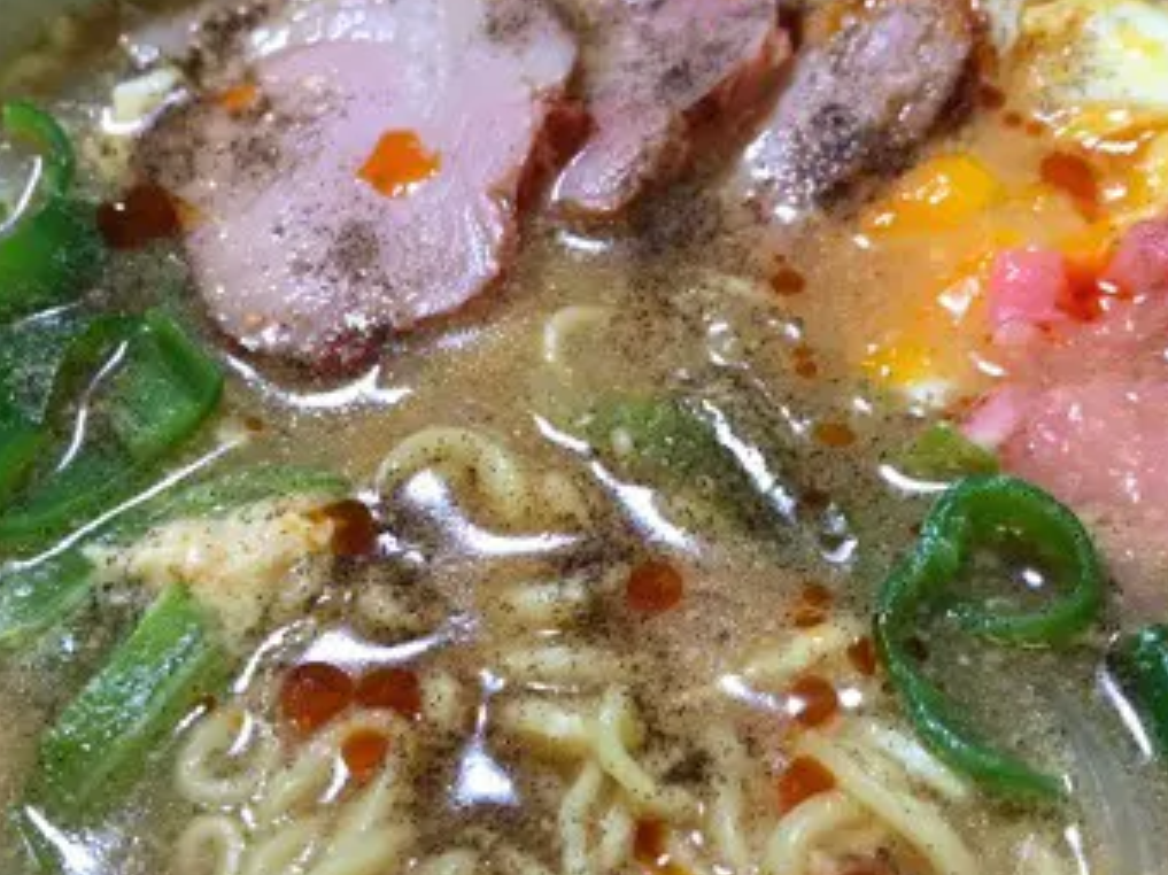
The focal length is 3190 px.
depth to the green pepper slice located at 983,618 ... 27.7 cm
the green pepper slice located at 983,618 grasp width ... 1.8 cm
